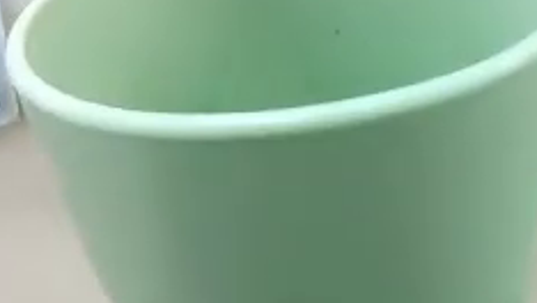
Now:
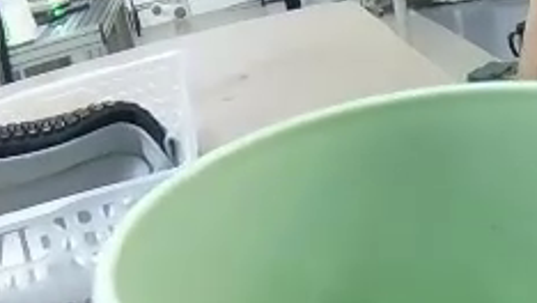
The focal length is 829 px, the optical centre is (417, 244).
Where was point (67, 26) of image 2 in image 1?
out of view
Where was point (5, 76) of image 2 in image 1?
out of view
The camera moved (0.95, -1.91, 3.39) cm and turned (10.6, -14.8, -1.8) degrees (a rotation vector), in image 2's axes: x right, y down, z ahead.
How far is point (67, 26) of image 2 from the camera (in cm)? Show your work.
Match in image 1: out of view, so can't triangulate
Depth by eye ≈ 226.0 cm
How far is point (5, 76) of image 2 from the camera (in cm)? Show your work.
Match in image 1: out of view, so can't triangulate
Depth by eye ≈ 206.5 cm
